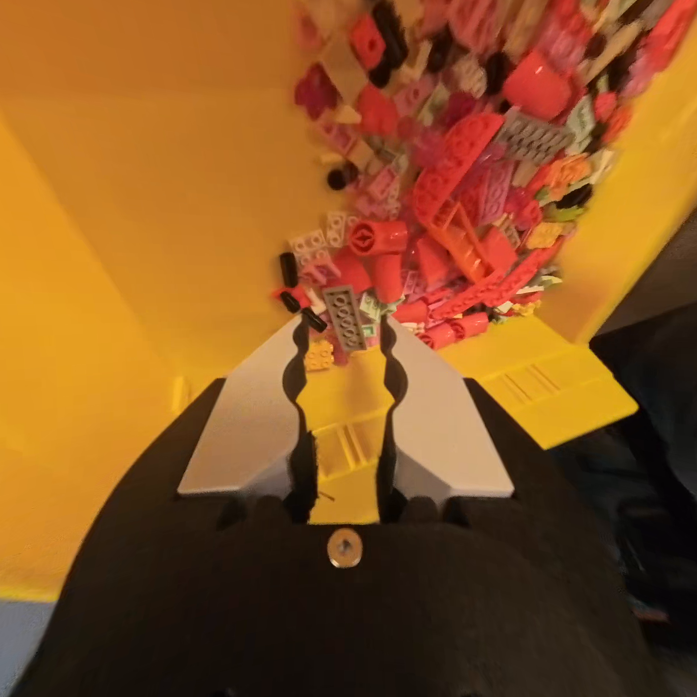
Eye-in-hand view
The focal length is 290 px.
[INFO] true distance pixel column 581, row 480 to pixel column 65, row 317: 226.1cm
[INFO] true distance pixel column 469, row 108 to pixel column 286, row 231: 8.9cm
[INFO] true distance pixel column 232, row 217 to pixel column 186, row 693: 13.2cm
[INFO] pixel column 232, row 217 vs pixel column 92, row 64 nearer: pixel column 92, row 64
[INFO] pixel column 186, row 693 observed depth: 3.6cm
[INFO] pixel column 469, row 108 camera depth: 11.7cm
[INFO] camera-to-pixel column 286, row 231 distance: 13.2cm
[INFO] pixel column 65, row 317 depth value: 9.4cm
